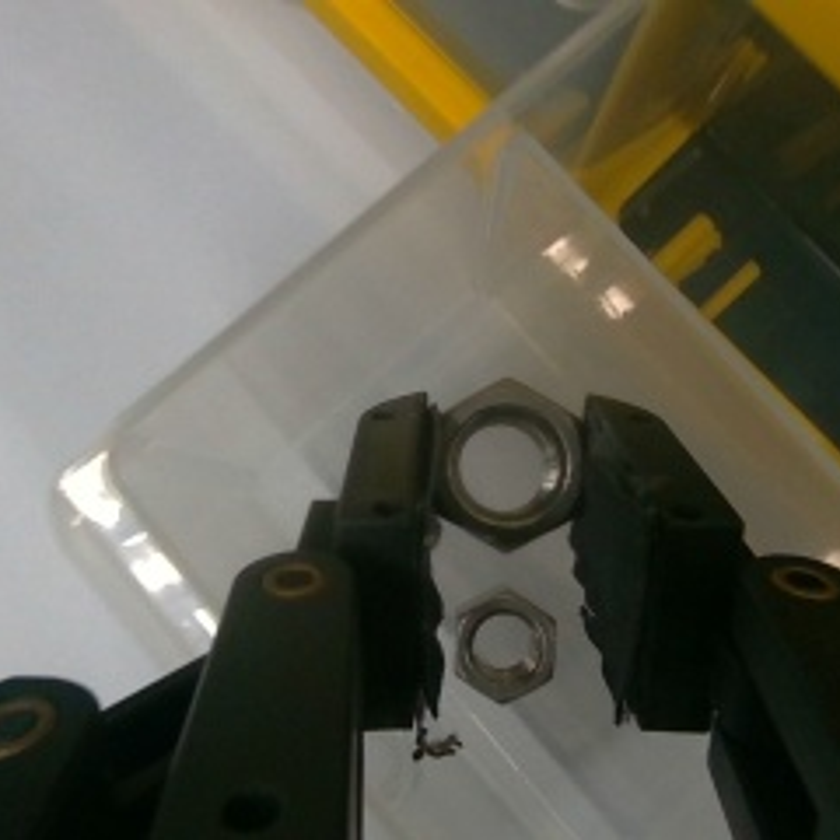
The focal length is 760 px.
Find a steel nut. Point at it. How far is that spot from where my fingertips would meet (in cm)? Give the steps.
Where the fingertips would meet: at (488, 477), depth: about 11.2 cm
Steel nut: at (505, 680), depth: about 15.1 cm
Forward = object depth - fingertip depth = 15.1 - 11.2 = 3.9 cm
Right of the fingertips: about 0.7 cm
Down from the fingertips: about 4.3 cm
Total distance = sqrt(forward^2 + right^2 + down^2) = sqrt(3.9^2 + 0.7^2 + 4.3^2) = 5.8 cm
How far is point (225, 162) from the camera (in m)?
0.204
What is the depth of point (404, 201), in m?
0.096
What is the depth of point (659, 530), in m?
0.069
